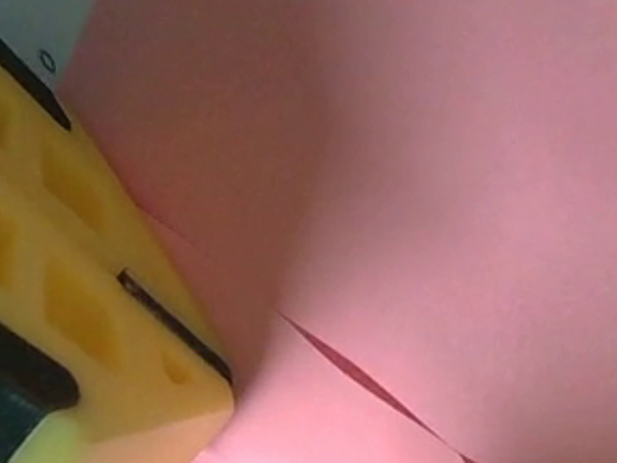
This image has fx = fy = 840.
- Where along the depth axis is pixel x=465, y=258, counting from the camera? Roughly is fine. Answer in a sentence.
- Looking through the camera, pixel x=465, y=258 is about 9 centimeters away.
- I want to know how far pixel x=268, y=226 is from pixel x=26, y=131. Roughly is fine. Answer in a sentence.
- The straight-line distance between pixel x=268, y=226 and pixel x=26, y=131 is 3 centimeters.
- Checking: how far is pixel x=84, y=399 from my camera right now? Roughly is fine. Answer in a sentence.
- Along the camera's viewing axis, pixel x=84, y=399 is 7 centimeters out.
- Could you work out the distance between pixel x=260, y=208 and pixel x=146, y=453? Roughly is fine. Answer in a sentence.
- The estimated distance from pixel x=146, y=453 to pixel x=260, y=208 is 3 centimeters.
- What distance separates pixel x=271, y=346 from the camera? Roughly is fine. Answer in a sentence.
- The distance from the camera to pixel x=271, y=346 is 10 centimeters.
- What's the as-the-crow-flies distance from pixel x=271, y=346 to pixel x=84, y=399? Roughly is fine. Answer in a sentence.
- The segment joining pixel x=271, y=346 and pixel x=84, y=399 has a length of 3 centimeters.
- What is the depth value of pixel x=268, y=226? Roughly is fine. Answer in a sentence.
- The range from the camera to pixel x=268, y=226 is 10 centimeters.
